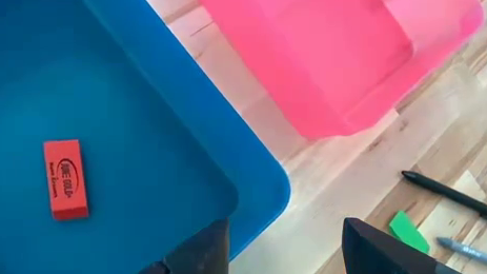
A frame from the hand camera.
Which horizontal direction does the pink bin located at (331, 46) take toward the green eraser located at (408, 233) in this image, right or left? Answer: Right
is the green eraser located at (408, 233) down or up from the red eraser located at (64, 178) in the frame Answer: Down
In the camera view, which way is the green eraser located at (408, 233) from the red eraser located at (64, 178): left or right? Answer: Right
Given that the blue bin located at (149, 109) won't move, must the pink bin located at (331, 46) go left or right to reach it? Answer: Left
